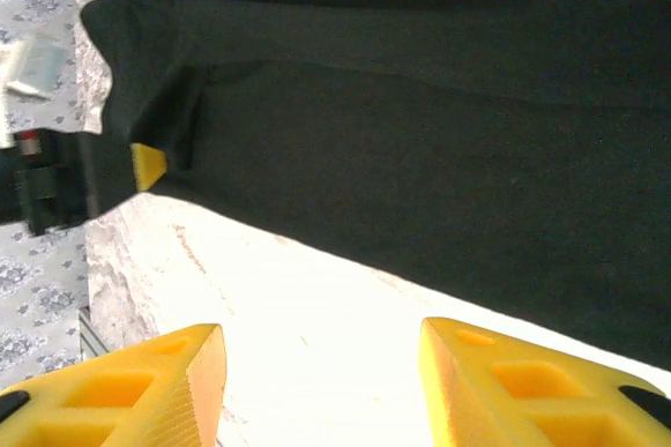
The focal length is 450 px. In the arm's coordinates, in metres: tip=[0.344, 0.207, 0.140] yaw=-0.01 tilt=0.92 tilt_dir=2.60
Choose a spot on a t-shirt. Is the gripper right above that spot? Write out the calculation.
T-shirt: pixel (431, 124)
Going straight down, the gripper lands at: (557, 251)
Error right in the picture ≈ -0.055 m
Error up in the picture ≈ 0.053 m
Picture right, in the arm's axes = (cos(yaw), sin(yaw)) = (cos(-0.01), sin(-0.01)) = (1.000, -0.010)
Picture up, in the arm's axes = (-sin(yaw), cos(yaw)) = (0.010, 1.000)
Move = error right × picture right + error up × picture up = -0.055 × (1.000, -0.010) + 0.053 × (0.010, 1.000) = (-0.054, 0.054) m
Goal = tip + move = (0.344, 0.207) + (-0.054, 0.054) = (0.290, 0.261) m
Distance to move = √((-0.054)² + 0.054²) = 0.076 m
Lined up (within 0.02 m)? 0.076 ≥ 0.02, so no
